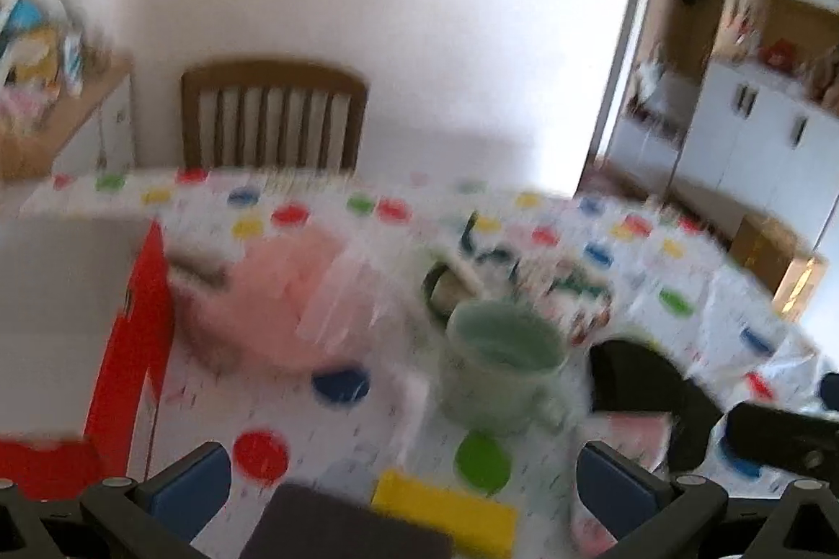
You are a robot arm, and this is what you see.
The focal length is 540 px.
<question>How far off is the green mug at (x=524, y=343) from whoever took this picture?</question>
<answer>15.6 inches</answer>
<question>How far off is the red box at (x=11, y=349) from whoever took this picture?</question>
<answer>14.4 inches</answer>
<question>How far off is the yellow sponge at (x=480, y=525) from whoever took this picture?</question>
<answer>12.2 inches</answer>
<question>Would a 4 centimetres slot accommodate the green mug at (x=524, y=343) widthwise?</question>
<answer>Nope</answer>
